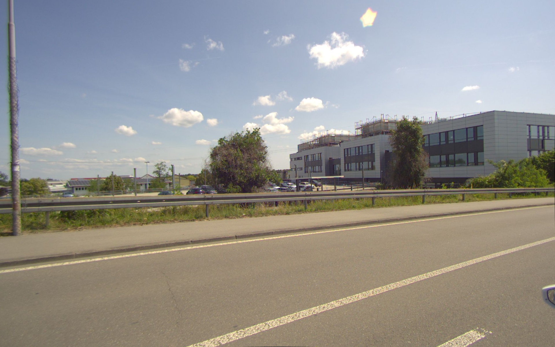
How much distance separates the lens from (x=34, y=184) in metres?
72.6

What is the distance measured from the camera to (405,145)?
18.9 metres

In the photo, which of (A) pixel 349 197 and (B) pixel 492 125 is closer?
(A) pixel 349 197

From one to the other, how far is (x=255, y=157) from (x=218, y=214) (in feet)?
15.5

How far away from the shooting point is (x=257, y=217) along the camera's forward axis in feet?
30.0

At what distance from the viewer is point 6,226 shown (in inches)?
259

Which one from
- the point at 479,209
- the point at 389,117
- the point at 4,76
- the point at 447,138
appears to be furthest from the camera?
the point at 389,117

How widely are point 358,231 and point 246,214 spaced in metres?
3.80

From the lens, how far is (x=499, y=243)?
251 inches

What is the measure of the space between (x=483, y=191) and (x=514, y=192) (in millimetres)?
3837

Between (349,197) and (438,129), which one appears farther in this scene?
(438,129)

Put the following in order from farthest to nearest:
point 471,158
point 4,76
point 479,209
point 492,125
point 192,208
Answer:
point 471,158
point 492,125
point 479,209
point 192,208
point 4,76

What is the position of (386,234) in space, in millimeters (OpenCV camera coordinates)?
(2673, 1407, 7140)

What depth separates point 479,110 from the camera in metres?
48.1

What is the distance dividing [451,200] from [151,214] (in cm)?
1492

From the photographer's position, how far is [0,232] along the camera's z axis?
6195 millimetres

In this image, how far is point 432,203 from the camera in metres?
14.1

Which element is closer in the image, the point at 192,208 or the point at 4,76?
the point at 4,76

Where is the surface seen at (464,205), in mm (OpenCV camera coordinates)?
(8619, 1339, 13275)

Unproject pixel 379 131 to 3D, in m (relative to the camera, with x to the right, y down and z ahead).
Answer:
(27.58, -11.82, 78.74)

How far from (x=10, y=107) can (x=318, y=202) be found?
9.89 meters

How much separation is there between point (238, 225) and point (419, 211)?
7.29 metres

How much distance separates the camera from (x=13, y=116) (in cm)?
631
